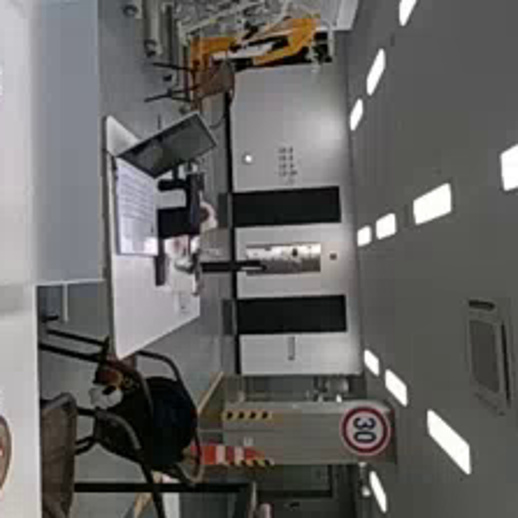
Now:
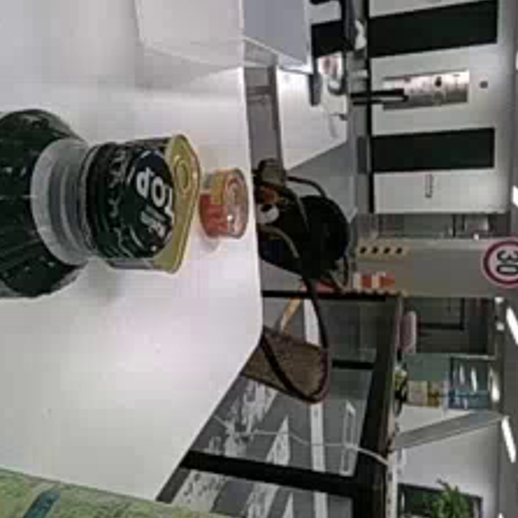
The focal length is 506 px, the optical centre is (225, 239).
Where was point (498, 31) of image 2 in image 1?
[341, 212]
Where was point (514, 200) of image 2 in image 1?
[367, 363]
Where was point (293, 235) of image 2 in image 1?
[135, 424]
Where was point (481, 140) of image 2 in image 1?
[335, 306]
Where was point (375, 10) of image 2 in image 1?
[238, 187]
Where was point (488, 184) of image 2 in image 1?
[344, 347]
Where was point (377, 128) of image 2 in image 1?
[242, 292]
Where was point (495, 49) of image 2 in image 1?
[340, 227]
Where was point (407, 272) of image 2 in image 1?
[273, 439]
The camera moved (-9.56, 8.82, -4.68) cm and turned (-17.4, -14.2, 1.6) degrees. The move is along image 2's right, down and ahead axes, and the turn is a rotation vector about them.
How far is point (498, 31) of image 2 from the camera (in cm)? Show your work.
In image 1: (341, 212)
Lens distortion: small
Without the rotation = (341, 212) rotated by (17.4, 14.2, -1.6) degrees = (496, 32)
Disparity in x = 496 - 498 = -2 px, too small to triangulate
Estimated depth ~ 645.1 cm
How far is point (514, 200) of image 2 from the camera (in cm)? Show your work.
In image 1: (367, 363)
Lens distortion: small
Without the rotation = (367, 363) rotated by (17.4, 14.2, -1.6) degrees = (512, 205)
Disparity in y = 205 - 200 = 5 px, too small to triangulate
Estimated depth ~ 686.0 cm
